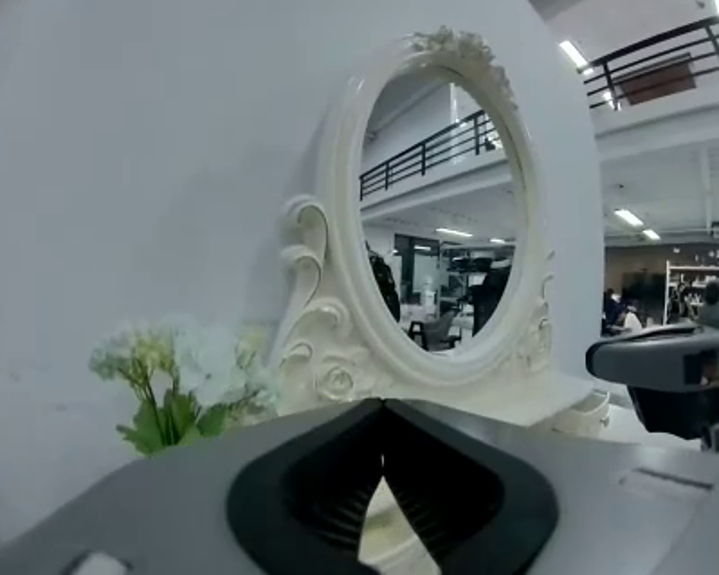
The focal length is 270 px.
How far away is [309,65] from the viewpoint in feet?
1.183

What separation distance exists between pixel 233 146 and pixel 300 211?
143mm

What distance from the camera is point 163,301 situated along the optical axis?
319mm

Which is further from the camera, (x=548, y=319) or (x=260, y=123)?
(x=548, y=319)

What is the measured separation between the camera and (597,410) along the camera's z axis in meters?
0.433

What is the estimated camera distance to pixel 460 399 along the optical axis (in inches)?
19.11

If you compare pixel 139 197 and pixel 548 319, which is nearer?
pixel 139 197

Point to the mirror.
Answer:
(436, 244)

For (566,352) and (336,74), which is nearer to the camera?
(336,74)

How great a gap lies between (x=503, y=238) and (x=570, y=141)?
1.853ft

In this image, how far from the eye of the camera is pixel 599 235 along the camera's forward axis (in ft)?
2.734

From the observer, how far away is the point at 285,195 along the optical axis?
370mm

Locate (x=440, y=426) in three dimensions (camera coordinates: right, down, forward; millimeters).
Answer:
(25, 45, 81)

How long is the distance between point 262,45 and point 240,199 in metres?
0.259

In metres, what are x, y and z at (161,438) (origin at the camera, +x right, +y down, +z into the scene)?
(-0.188, 0.144, 0.212)

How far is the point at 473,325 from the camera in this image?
0.559m

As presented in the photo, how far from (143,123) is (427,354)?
1.796 ft

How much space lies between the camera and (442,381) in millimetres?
447
